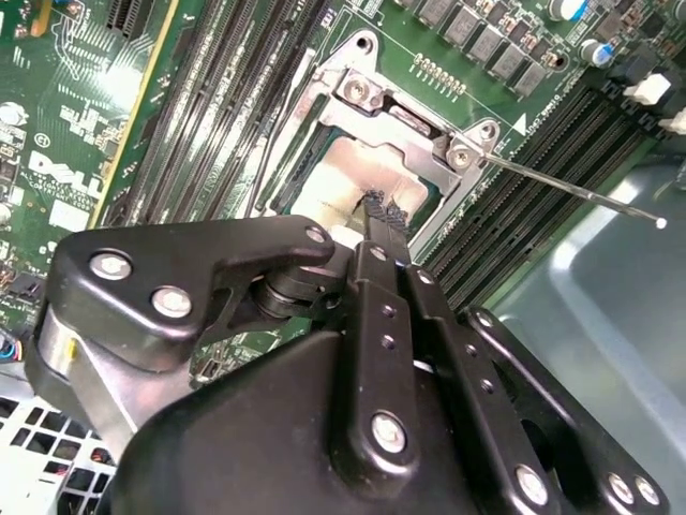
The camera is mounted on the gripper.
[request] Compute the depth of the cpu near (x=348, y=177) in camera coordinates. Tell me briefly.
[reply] About 15.8 centimeters from the camera.
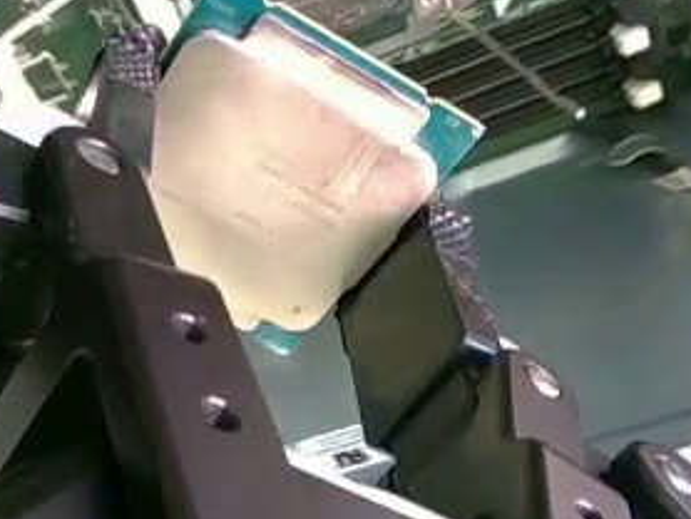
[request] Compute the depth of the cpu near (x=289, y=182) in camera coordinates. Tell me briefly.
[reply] About 14.5 centimeters from the camera.
